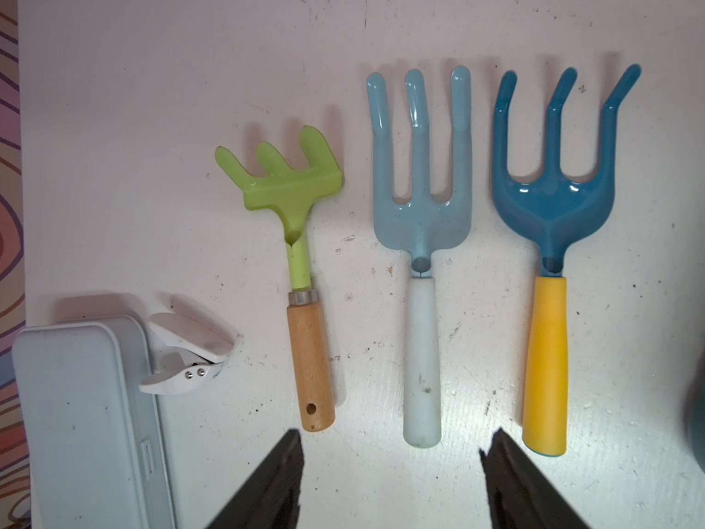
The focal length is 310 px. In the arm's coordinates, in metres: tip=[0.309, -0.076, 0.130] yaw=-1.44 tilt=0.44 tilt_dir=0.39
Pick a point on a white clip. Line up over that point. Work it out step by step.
White clip: at (202, 348)
Spot straight below the gripper: (412, 350)
Gap right in the image ~ -0.144 m
Gap up in the image ~ -0.002 m
Image right, in the arm's axes = (cos(yaw), sin(yaw)) = (cos(-1.44), sin(-1.44)) = (0.130, -0.991)
Image up, in the arm's axes = (-sin(yaw), cos(yaw)) = (0.991, 0.130)
Move = gap right * image right + gap up * image up = -0.144 * (0.130, -0.991) + (-0.002) * (0.991, 0.130) = (-0.021, 0.142) m
Target = tip + move = (0.309, -0.076) + (-0.021, 0.142) = (0.288, 0.066) m
Length of the move = sqrt((-0.021)**2 + 0.142**2) = 0.144 m
Already lined up (within 0.02 m)? 0.144 >= 0.02, so no
